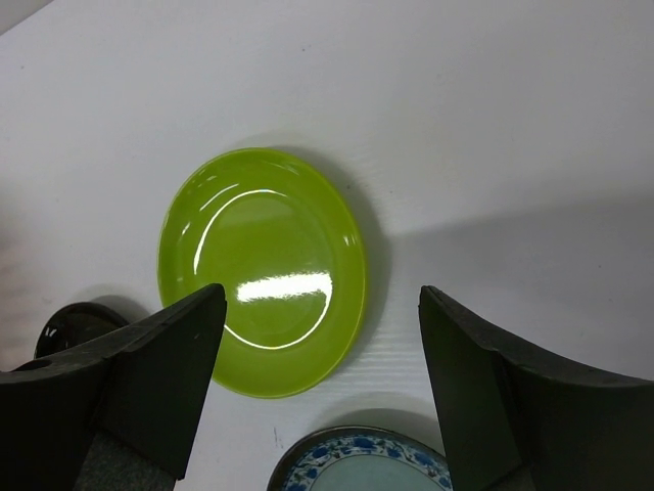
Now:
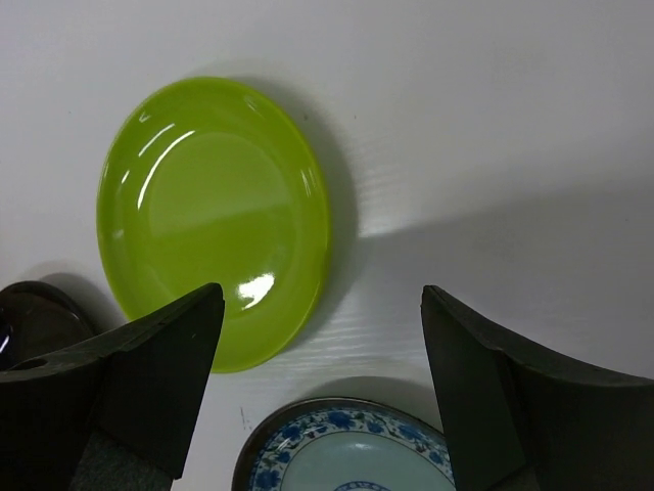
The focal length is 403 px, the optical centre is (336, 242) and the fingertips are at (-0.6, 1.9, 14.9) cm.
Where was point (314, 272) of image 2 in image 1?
[350, 319]
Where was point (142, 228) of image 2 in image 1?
[199, 274]
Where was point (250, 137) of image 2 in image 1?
[299, 200]
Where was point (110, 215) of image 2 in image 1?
[171, 260]
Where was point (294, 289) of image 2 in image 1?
[332, 332]
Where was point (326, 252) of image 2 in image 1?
[363, 301]
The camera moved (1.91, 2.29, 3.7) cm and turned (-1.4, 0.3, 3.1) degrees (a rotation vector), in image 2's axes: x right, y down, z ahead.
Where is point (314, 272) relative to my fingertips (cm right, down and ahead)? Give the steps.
In image 1: (350, 319)
Lens distortion: small
Without the rotation = (350, 319) rotated by (1.4, -0.3, -3.1) degrees = (352, 308)
Parallax in x = 352 - 314 = 38 px
Pixels from centre = 352 - 336 = 16 px
Depth = (focal length * move right - pixels from centre * move ahead) / parallax = (403 * 1.91 - 16 * 3.7) / 38 = (769.73 - 59.2) / 38 = 710.53 / 38 = 18.7 cm
Right of the camera = (x - centre x) * depth / focal length = (314 - 336) * 18.7 / 403 = -1.0 cm
Down from the camera = (y - centre y) * depth / focal length = (272 - 242) * 18.7 / 403 = 1.4 cm
From the fingertips = (right, down, depth) - fingertips = (-1.0, 1.4, 18.7) - (-0.6, 1.9, 14.9) = (-0.4, -0.5, 3.8) cm
Between the fingers? no
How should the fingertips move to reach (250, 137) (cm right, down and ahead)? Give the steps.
In image 1: (299, 200)
Lens distortion: small
Without the rotation = (299, 200) rotated by (1.4, -0.3, -3.1) degrees = (294, 192)
Parallax in y = 192 - 137 = 55 px
Pixels from centre = 192 - 242 = -50 px
Depth = (focal length * move down - pixels from centre * move ahead) / parallax = (403 * 2.29 - (-50) * 3.7) / 55 = (922.87 - (-185)) / 55 = 1107.87 / 55 = 20.1 cm
Right of the camera = (x - centre x) * depth / focal length = (250 - 336) * 20.1 / 403 = -4.3 cm
Down from the camera = (y - centre y) * depth / focal length = (137 - 242) * 20.1 / 403 = -5.2 cm
From the fingertips = (right, down, depth) - fingertips = (-4.3, -5.2, 20.1) - (-0.6, 1.9, 14.9) = (-3.7, -7.1, 5.2) cm
Between the fingers? no
